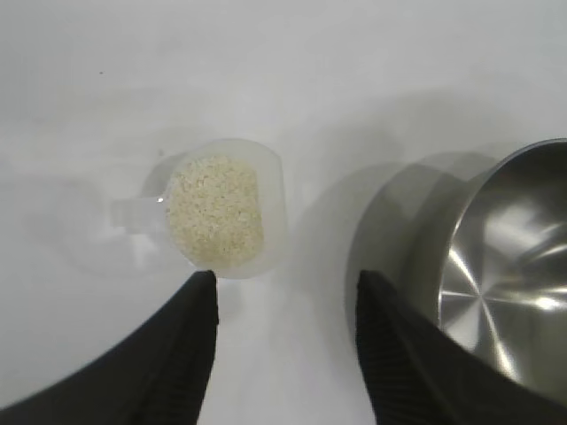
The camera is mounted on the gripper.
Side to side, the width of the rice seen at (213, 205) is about 5 centimetres.
